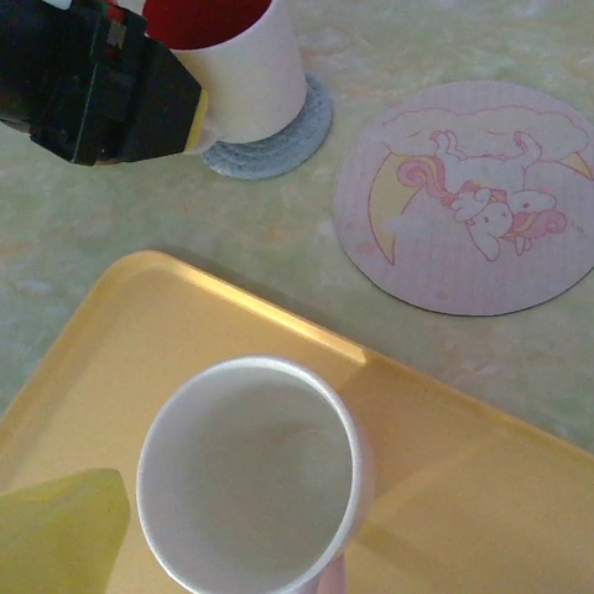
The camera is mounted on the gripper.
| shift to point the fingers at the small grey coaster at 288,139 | 2.0 in left, 1.2 in up |
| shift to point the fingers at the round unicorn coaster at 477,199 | 3.0 in right, 0.0 in up |
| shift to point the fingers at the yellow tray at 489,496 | 2.6 in right, 4.7 in down |
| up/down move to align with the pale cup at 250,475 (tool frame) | 4.5 in down |
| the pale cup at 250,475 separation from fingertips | 6.7 in |
